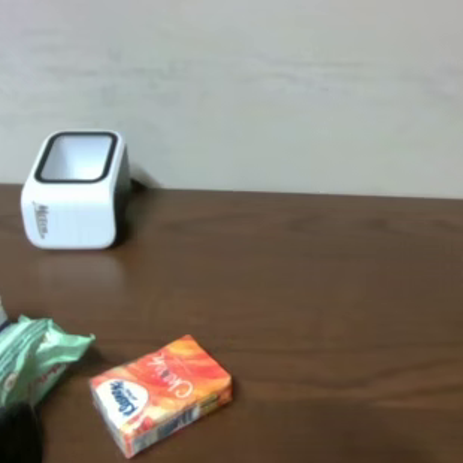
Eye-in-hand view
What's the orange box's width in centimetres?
approximately 7.3 cm

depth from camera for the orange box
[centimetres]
approximately 28.7 cm

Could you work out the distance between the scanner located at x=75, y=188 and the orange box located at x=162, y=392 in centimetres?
approximately 25.7 cm

